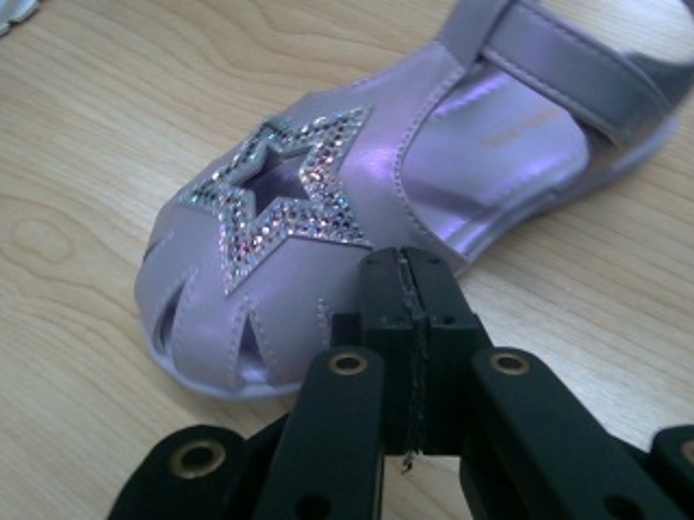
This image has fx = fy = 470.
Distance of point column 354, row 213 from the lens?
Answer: about 10.3 cm
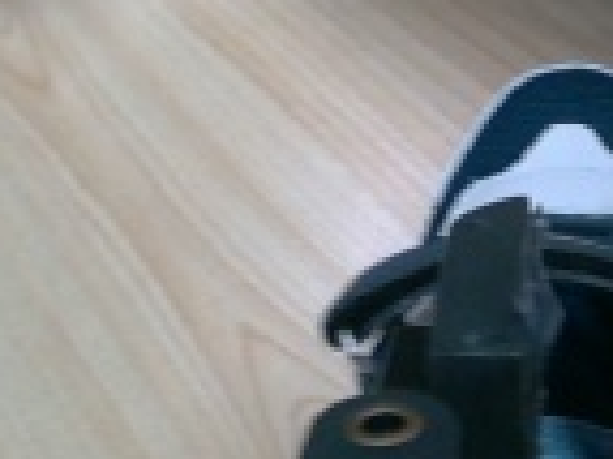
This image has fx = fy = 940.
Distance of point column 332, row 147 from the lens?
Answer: about 31.2 cm
